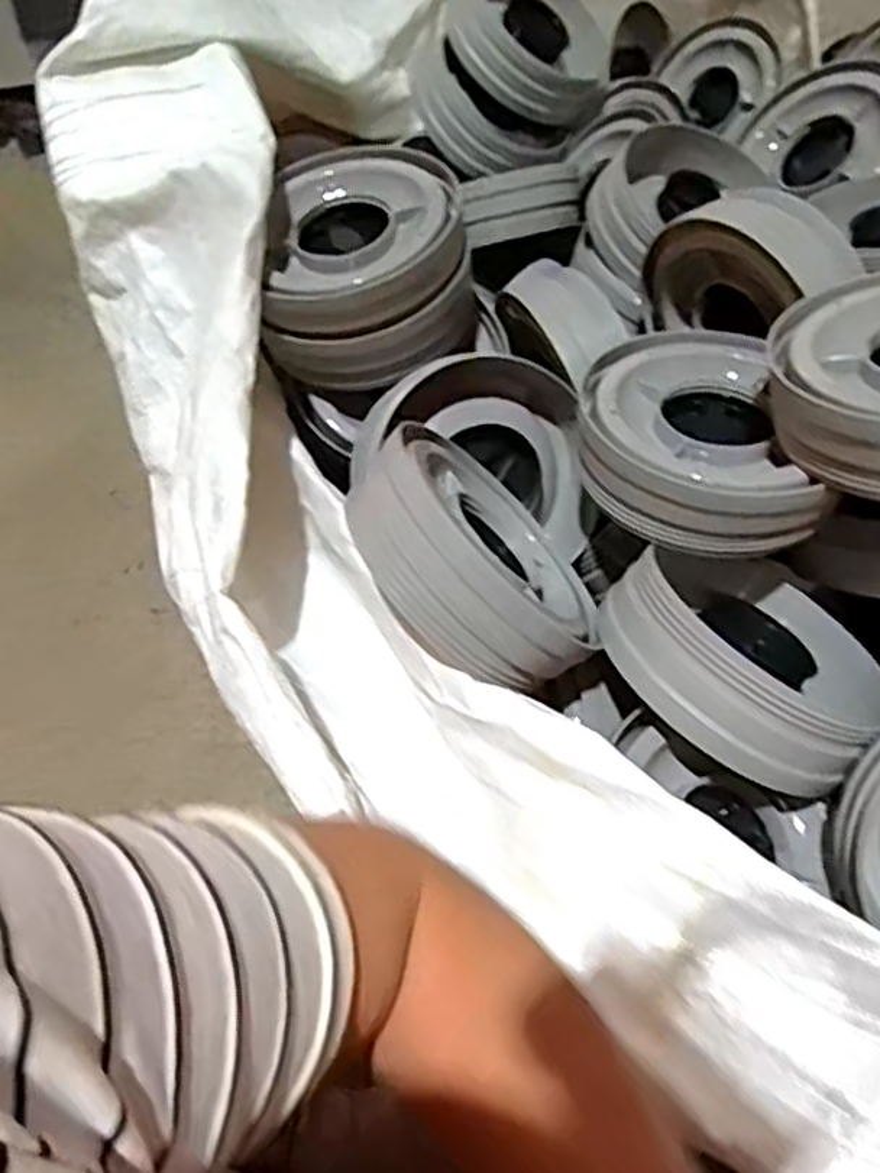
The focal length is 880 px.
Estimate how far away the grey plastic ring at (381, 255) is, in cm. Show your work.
Edge pixels: (369, 145), (369, 392)
True size: about 17.3 cm
Apparent size = 392 - 145 = 247 px
Depth = focal length * true size / apparent size = 880 * 17.3 / 247 = 61.6 cm
